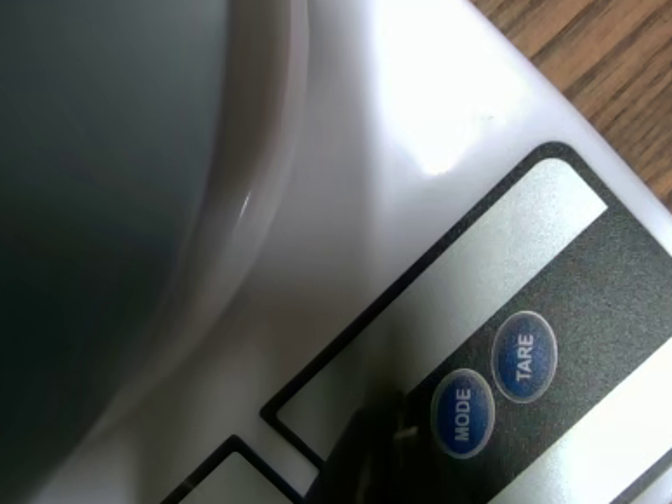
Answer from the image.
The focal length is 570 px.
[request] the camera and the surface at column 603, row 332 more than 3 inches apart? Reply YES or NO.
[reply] YES
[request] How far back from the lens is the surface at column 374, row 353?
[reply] roughly 3.7 inches
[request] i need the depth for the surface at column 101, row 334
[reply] roughly 3.9 inches
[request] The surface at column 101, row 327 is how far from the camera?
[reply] roughly 3.9 inches
